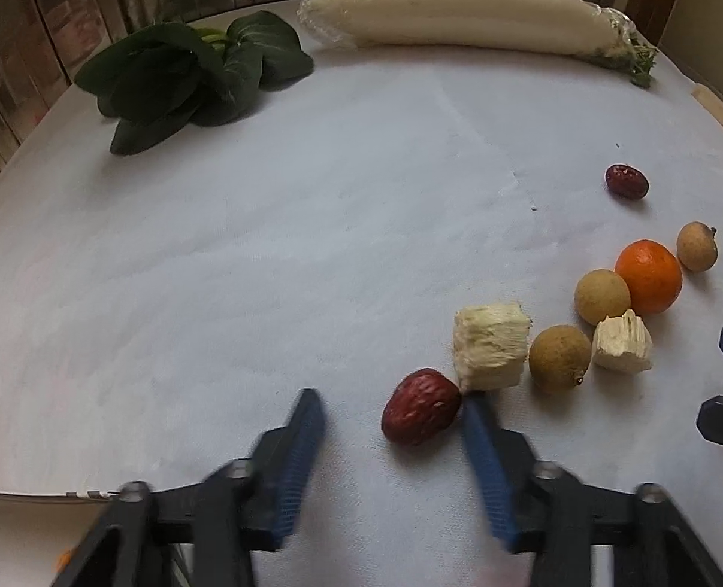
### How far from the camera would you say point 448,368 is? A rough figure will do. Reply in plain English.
The depth of point 448,368 is 13 cm.

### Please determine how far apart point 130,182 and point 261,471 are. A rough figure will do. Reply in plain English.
A straight line from point 130,182 to point 261,471 would be 20 cm long.

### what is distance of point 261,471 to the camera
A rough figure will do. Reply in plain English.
Point 261,471 is at a depth of 8 cm.

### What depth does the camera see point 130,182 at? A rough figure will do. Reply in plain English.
The camera depth at point 130,182 is 19 cm.

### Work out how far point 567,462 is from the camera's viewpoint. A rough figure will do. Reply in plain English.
The distance between the lens and point 567,462 is 11 cm.

